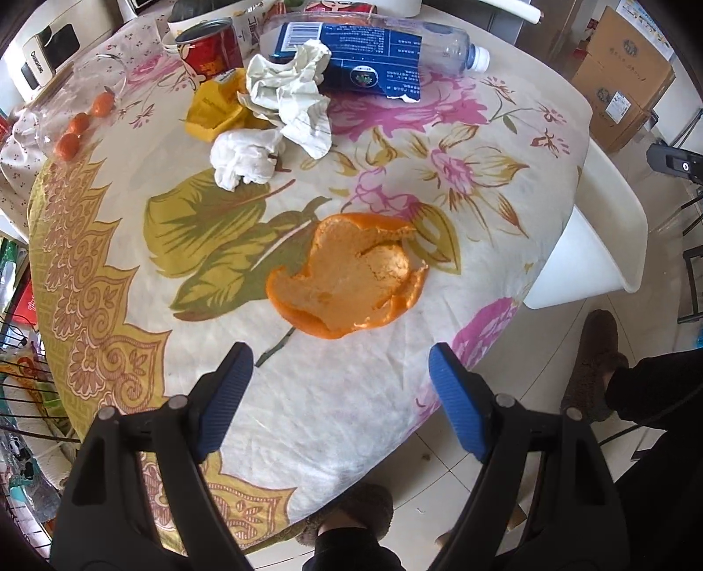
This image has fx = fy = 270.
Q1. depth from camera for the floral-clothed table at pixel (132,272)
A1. 16 centimeters

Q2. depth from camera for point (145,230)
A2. 17 centimeters

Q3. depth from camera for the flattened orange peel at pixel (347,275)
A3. 13 centimeters

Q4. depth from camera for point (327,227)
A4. 13 centimeters

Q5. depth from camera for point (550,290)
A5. 36 centimeters

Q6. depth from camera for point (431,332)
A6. 14 centimeters

